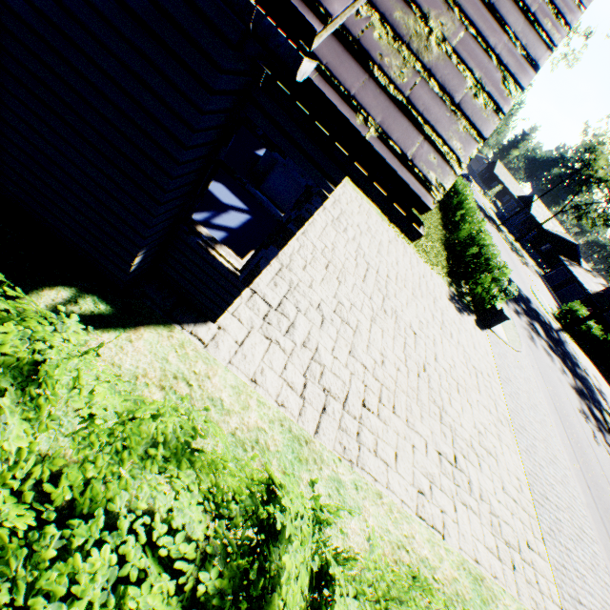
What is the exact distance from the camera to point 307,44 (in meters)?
1.80

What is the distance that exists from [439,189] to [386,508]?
4649 mm

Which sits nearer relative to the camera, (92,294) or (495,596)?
(92,294)

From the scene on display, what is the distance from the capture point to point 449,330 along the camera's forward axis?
10.4 meters

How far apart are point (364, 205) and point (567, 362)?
2038 cm

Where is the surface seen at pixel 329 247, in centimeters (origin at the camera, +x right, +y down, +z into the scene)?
(65, -154, 813)

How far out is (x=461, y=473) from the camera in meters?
6.40

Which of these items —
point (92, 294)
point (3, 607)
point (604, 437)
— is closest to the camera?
point (3, 607)

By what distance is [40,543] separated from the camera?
118cm

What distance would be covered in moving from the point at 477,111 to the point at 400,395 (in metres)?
5.42

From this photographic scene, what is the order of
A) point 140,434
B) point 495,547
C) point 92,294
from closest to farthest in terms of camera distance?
point 140,434 → point 92,294 → point 495,547

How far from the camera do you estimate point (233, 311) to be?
4867 mm

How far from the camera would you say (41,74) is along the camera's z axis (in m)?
2.60

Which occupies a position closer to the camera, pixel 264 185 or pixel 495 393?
pixel 264 185

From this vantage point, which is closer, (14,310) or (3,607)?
(3,607)

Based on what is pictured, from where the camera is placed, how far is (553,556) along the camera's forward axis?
22.6 ft

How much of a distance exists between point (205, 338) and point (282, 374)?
1322 millimetres

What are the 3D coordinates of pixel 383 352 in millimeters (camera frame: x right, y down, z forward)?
(1812, 1087, 7027)

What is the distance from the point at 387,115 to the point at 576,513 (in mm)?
12189

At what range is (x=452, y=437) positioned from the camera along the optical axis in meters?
6.92

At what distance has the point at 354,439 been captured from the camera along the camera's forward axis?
500 centimetres

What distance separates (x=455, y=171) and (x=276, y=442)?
3708mm

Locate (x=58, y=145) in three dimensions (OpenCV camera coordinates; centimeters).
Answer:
(-237, -154, 294)
